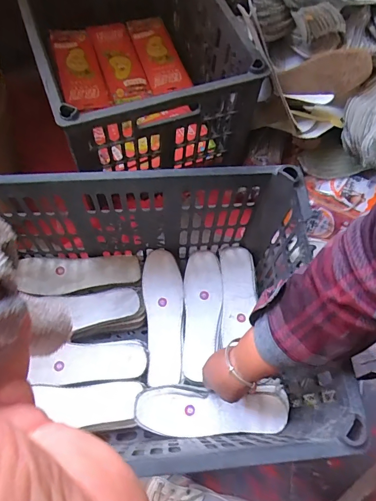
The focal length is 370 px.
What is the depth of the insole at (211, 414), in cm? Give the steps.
Opposite edges: (134, 412), (288, 410)
True span ≈ 22.8 cm
Apparent span = √((288 − 134)² + (412 − 410)²) = 154 px
Distance = focal length × true span ÷ apparent span = 370 × 22.8 ÷ 154 = 54.8 cm
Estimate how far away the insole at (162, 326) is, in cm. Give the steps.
Opposite edges: (160, 249), (168, 385)
True span ≈ 23.5 cm
Apparent span = √((168 − 160)² + (385 − 249)²) = 136 px
Distance = focal length × true span ÷ apparent span = 370 × 23.5 ÷ 136 = 63.9 cm
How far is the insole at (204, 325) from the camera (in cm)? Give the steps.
Opposite edges: (203, 250), (201, 382)
True span ≈ 23.0 cm
Apparent span = √((203 − 201)² + (382 − 250)²) = 132 px
Distance = focal length × true span ÷ apparent span = 370 × 23.0 ÷ 132 = 64.5 cm
